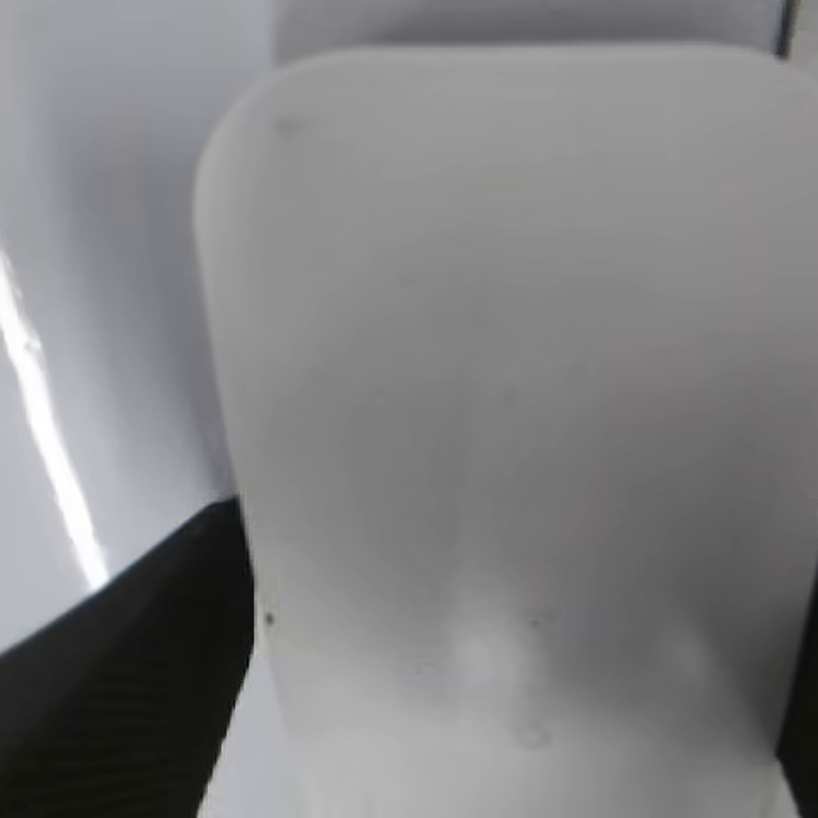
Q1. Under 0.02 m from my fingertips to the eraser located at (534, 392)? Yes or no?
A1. No

